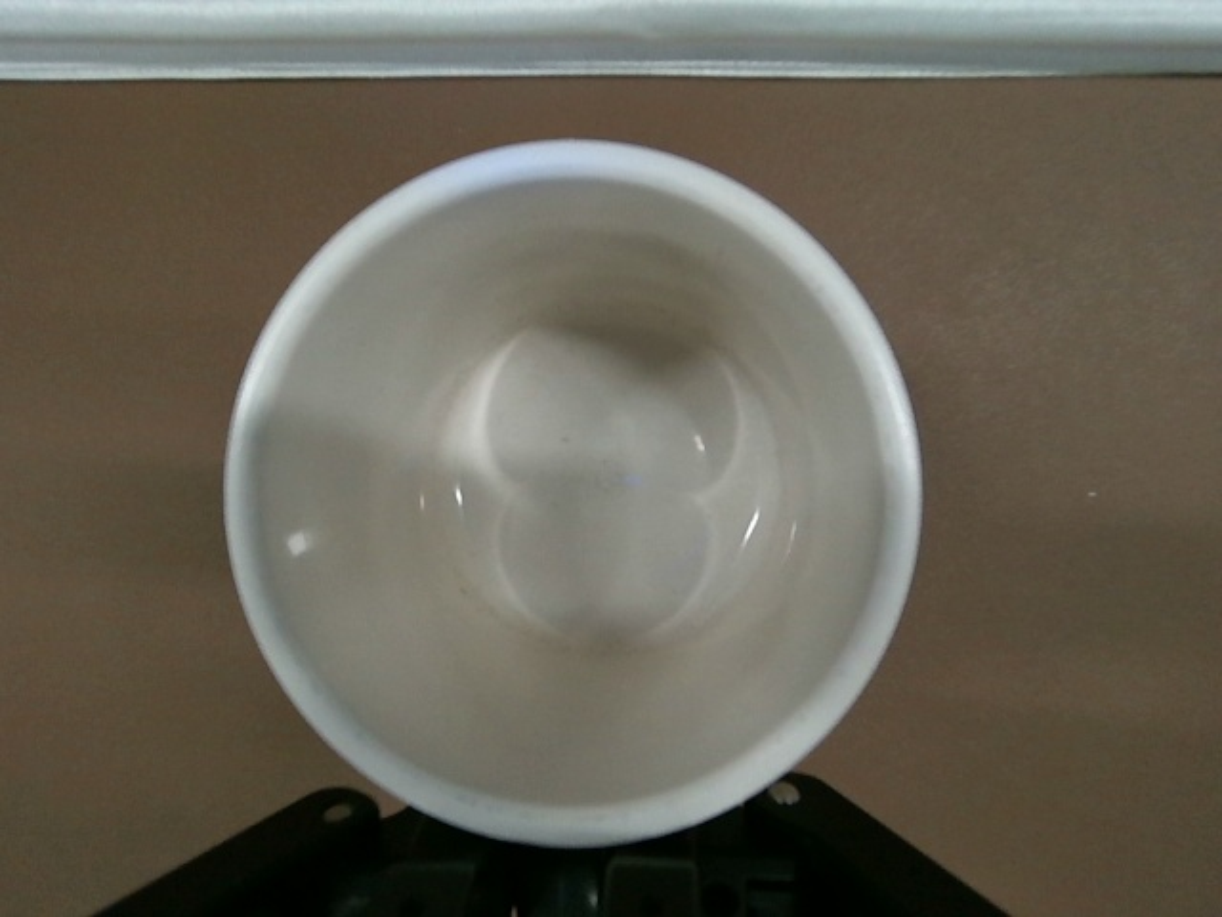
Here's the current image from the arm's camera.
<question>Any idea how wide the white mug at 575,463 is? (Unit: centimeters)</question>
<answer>Close to 9.3 centimeters.</answer>
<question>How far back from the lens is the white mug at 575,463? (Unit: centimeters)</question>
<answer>I'd say 18.6 centimeters.</answer>
